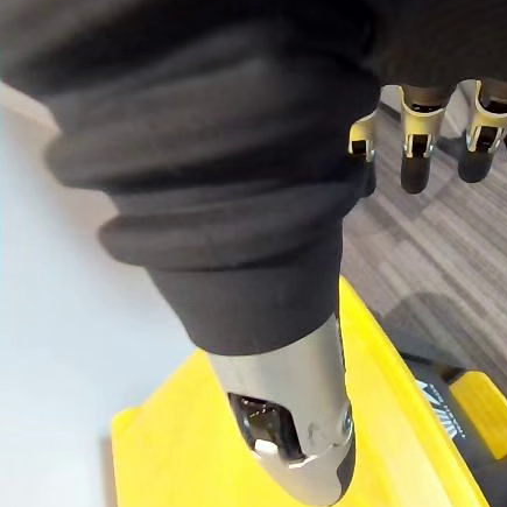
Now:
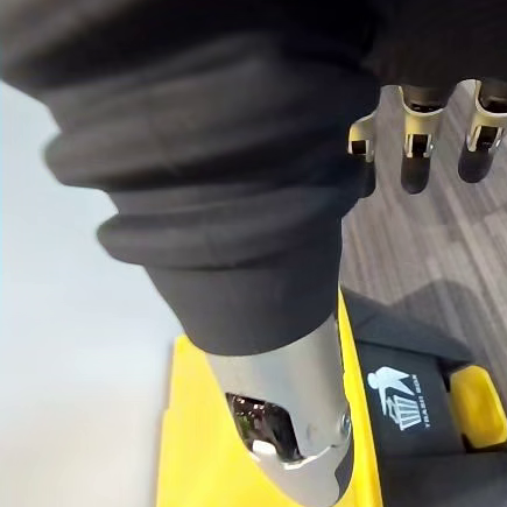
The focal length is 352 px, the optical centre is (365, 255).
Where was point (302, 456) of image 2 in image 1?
on the gripper
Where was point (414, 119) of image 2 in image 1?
on the gripper
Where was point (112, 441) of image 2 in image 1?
out of view
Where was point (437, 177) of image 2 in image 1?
hidden
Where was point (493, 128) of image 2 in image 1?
on the gripper
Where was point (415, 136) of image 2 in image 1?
on the gripper
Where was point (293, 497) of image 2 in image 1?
on the gripper
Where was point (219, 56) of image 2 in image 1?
on the gripper
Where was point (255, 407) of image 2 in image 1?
on the gripper
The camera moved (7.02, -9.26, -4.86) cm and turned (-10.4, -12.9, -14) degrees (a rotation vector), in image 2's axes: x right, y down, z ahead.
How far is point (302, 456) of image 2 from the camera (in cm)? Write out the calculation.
Match in image 1: it moves with the camera, so can't triangulate
Estimated depth ≈ 6.8 cm
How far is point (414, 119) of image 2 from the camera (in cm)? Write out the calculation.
Match in image 1: it moves with the camera, so can't triangulate
Estimated depth ≈ 14.9 cm
